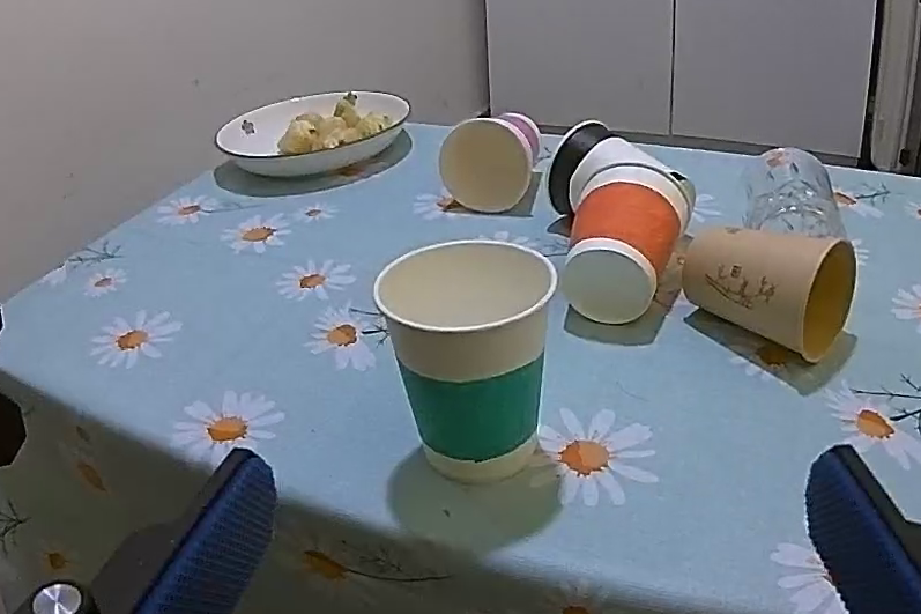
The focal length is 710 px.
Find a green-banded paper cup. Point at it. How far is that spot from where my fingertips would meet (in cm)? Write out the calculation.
Where the fingertips would meet: pixel (541, 464), depth ≈ 12.9 cm
Green-banded paper cup: pixel (463, 305), depth ≈ 31.7 cm
Ahead = object depth − fingertip depth = 31.7 − 12.9 = 18.8 cm
Right of the fingertips ≈ -3.3 cm
Down from the fingertips ≈ -2.0 cm
Total distance = √(ahead² + right² + down²) = √(18.8² + (-3.3)² + (-2.0)²) = 19.2 cm
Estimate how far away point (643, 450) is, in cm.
32.8
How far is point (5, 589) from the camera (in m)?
0.426
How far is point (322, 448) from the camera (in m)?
0.332
